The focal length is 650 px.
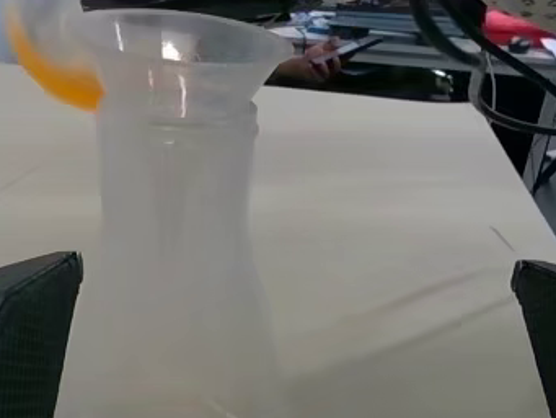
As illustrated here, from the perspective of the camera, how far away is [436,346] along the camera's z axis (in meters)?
0.317

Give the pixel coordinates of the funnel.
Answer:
[176,48]

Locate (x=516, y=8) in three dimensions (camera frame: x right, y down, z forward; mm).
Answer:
(110, -93, 306)

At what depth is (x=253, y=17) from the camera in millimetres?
248

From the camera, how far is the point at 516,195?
0.540 metres

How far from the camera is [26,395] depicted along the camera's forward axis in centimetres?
7.3

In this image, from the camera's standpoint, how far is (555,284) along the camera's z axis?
9.2cm

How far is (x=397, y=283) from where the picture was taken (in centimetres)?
37.7

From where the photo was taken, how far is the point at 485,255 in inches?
16.64

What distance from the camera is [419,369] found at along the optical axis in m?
0.298
